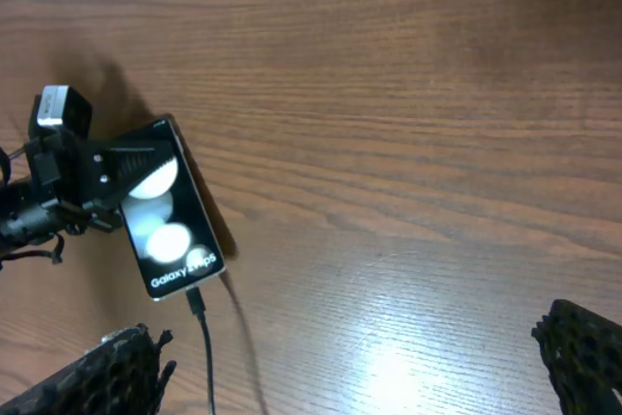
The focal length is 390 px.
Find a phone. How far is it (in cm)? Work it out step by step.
Location: (174, 242)
Opposite edges: (124, 222), (198, 195)
Apparent size = sqrt((198 - 124)^2 + (222 - 195)^2) = 79 px
Physical size: about 6.9 cm
Depth = focal length * physical size / apparent size = 390 * 6.9 / 79 = 34.1 cm
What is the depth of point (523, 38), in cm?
26.4
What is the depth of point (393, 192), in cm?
30.1
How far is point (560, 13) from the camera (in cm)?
25.6
